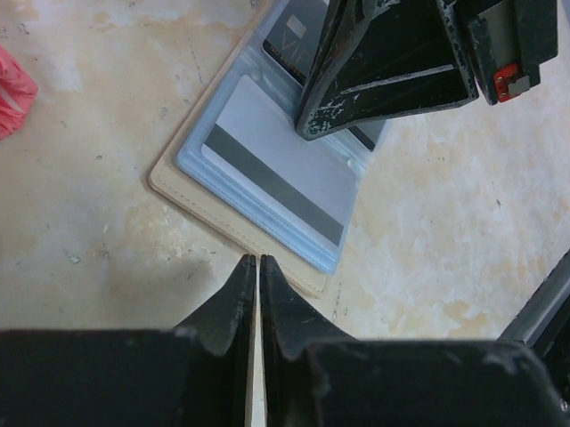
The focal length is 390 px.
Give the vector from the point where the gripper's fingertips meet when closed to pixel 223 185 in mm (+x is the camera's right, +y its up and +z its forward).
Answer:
(-17, 32, 20)

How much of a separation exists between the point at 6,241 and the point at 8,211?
11 mm

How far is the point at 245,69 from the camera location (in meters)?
0.185

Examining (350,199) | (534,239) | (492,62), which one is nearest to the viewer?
(492,62)

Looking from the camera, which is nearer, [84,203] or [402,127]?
[84,203]

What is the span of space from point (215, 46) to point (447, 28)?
106mm

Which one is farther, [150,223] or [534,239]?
[534,239]

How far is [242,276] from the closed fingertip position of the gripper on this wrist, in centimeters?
3.1

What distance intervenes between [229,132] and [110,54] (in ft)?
0.193

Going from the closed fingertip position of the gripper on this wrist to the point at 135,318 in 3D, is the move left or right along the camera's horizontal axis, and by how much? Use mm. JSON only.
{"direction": "left", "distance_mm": 48}

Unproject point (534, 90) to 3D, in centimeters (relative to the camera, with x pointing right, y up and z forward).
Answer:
(24.5, 12.2, 39.4)

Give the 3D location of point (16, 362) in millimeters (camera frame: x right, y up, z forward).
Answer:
(-23, -13, 31)

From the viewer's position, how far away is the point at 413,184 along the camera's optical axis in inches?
10.30

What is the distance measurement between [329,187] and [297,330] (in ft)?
0.442

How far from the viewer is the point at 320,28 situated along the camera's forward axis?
0.701 ft

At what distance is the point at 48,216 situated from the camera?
5.27 inches

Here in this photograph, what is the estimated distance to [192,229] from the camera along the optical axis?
16.6 centimetres

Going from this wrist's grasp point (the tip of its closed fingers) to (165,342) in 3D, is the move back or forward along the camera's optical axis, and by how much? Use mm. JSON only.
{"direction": "back", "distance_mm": 116}

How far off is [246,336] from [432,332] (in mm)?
211

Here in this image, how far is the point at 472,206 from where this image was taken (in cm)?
29.9

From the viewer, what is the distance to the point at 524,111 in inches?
14.69

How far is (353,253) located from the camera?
221 mm

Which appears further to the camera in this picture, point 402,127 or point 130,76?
point 402,127

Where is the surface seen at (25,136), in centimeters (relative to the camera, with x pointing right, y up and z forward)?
(-9.5, 2.8, 13.3)

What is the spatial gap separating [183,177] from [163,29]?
69mm

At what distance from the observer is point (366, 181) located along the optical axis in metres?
0.235

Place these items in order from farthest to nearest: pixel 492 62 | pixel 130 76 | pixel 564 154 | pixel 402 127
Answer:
1. pixel 564 154
2. pixel 402 127
3. pixel 130 76
4. pixel 492 62
